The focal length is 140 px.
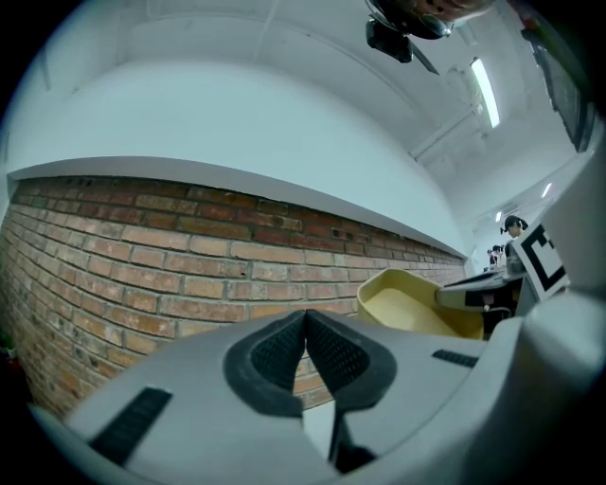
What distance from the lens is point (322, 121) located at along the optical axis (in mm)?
629

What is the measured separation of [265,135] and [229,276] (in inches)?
17.79

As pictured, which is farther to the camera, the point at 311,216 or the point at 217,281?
the point at 311,216

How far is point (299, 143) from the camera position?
1.510ft

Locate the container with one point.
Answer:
[412,306]

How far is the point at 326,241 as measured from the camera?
53.5 centimetres

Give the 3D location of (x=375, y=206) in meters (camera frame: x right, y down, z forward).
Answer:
(0.284, -0.139, 0.525)

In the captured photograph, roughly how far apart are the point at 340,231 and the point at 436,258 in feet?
3.914

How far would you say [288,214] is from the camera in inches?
19.77

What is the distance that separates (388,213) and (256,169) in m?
0.543

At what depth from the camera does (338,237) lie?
0.568 meters

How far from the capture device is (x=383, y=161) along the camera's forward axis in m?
0.795

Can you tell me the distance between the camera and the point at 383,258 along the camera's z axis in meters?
0.655

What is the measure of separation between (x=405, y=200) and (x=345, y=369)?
93.8cm

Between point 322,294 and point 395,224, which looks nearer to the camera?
point 322,294

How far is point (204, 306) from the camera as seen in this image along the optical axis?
0.302m

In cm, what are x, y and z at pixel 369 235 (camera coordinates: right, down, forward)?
(32.3, -3.2, 66.3)

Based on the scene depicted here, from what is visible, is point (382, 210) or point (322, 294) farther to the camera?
point (382, 210)
